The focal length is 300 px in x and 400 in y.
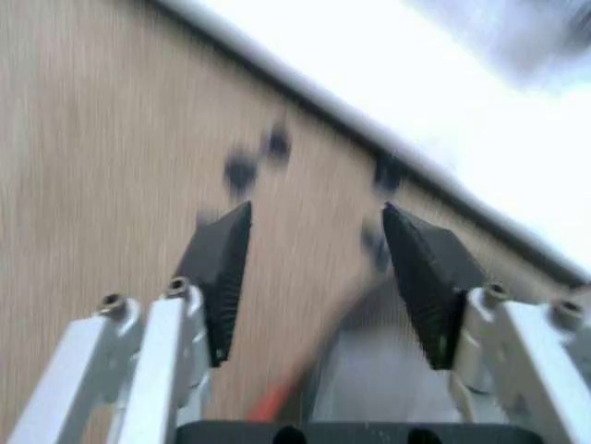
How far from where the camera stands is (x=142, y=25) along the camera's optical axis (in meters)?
0.470

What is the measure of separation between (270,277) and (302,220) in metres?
0.093

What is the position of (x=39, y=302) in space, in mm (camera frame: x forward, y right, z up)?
(317, -274, -63)

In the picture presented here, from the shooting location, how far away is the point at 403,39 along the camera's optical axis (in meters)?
0.399

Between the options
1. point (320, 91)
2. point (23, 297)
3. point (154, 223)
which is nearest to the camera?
point (23, 297)

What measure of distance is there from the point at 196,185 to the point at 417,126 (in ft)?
1.161

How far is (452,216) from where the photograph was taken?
58.1 centimetres

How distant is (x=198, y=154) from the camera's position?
444 mm

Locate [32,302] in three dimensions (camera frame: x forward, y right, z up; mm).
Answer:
(314, -279, -63)

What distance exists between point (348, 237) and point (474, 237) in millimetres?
287

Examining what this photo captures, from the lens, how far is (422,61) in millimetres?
412

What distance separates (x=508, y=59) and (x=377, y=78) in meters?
0.164

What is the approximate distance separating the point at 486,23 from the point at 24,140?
57.4 centimetres

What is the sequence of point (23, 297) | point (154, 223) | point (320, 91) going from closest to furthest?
point (23, 297)
point (154, 223)
point (320, 91)

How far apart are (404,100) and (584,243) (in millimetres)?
442

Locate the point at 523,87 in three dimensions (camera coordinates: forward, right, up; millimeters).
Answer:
(401, 311, 139)

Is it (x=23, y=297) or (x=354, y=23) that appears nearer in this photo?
(x=23, y=297)

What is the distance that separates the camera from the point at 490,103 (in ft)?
1.407

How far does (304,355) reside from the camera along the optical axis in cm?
40.8

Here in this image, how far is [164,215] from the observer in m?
0.397

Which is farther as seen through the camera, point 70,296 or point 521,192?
point 521,192

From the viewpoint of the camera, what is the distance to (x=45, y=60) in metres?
0.407

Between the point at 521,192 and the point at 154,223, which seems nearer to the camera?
the point at 154,223
